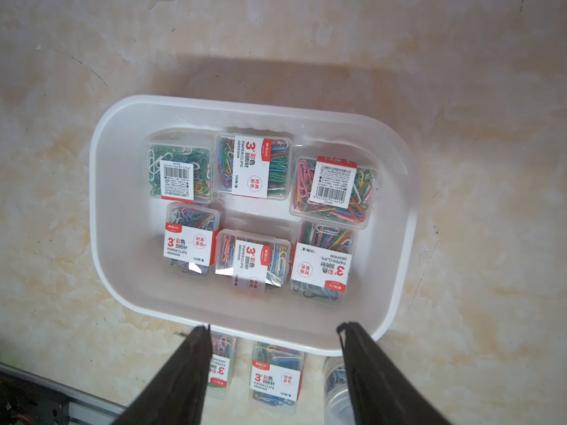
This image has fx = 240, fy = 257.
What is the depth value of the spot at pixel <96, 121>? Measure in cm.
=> 25.0 centimetres
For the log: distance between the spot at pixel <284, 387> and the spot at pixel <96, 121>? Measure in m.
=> 0.330 metres
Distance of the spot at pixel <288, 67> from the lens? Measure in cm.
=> 22.0 centimetres
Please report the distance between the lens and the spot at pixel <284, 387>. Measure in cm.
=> 24.3 centimetres
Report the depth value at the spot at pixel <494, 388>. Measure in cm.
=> 24.2 centimetres
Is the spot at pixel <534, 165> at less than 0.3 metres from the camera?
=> yes
